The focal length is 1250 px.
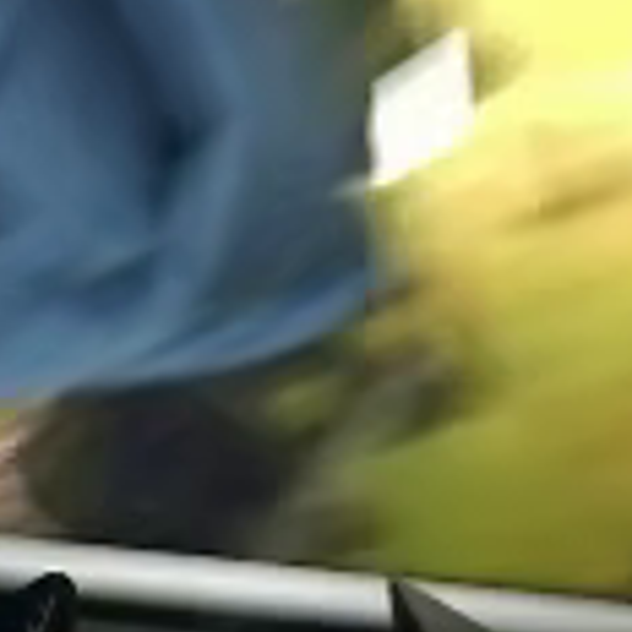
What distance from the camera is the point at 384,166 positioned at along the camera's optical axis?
1.096ft

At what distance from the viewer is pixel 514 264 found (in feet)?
1.087

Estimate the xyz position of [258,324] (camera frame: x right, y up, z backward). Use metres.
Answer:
(-0.016, -0.002, -0.358)

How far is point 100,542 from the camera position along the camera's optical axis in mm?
399

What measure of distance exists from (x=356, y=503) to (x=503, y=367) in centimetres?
6.1

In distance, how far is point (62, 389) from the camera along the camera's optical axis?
0.386m

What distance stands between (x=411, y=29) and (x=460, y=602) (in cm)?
15.9

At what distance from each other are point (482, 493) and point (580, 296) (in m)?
0.061

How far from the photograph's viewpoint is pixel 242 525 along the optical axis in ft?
1.240

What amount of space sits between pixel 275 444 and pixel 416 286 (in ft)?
0.213

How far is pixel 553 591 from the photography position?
0.349 metres

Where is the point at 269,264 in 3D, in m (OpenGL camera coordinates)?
(-0.013, 0.014, -0.352)

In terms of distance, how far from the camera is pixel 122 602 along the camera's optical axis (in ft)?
1.311

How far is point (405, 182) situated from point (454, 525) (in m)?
0.097

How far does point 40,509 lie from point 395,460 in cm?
12.5

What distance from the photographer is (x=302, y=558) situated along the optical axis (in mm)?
374

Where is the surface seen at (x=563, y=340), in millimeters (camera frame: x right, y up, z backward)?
(64, -7, -331)

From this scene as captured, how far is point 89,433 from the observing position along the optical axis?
387 millimetres
